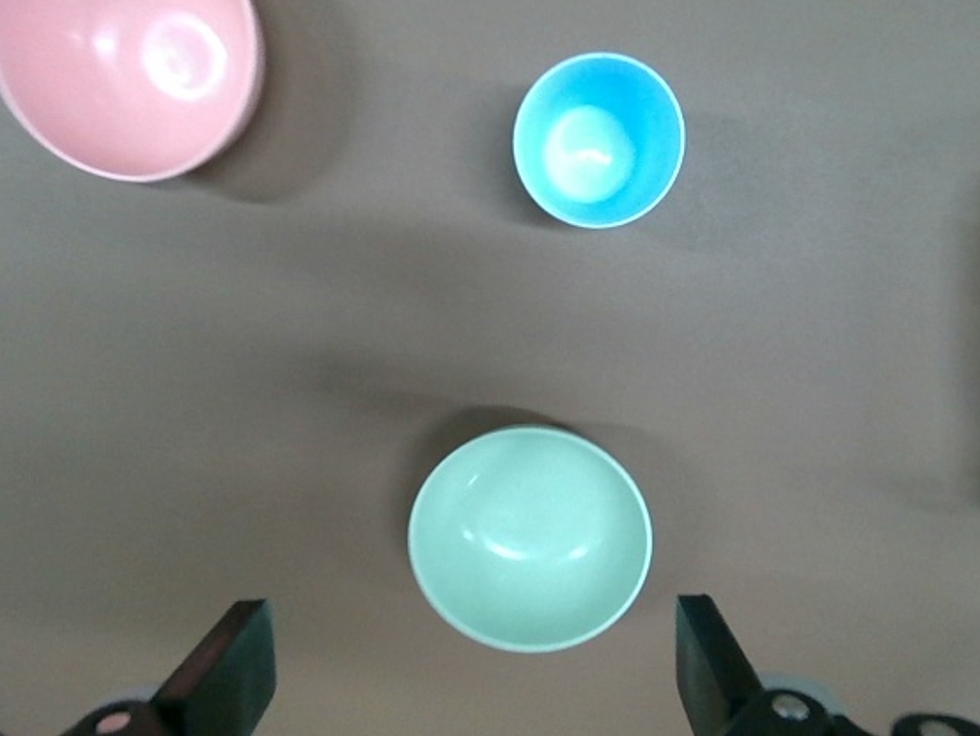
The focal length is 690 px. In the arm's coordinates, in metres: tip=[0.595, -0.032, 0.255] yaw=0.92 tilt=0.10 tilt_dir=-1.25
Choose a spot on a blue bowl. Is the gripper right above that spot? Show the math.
Blue bowl: at (598, 130)
Spot straight below the gripper: (524, 369)
Error right in the image ≈ 0.044 m
Error up in the image ≈ 0.138 m
Image right, in the arm's axes = (cos(yaw), sin(yaw)) = (cos(0.92), sin(0.92)) = (0.606, 0.796)
Image up, in the arm's axes = (-sin(yaw), cos(yaw)) = (-0.796, 0.606)
Move = error right * image right + error up * image up = 0.044 * (0.606, 0.796) + 0.138 * (-0.796, 0.606) = (-0.083, 0.119) m
Target = tip + move = (0.595, -0.032) + (-0.083, 0.119) = (0.512, 0.087) m
Distance to move = sqrt((-0.083)^2 + 0.119^2) = 0.145 m
Lined up (within 0.02 m)? 0.145 >= 0.02, so no
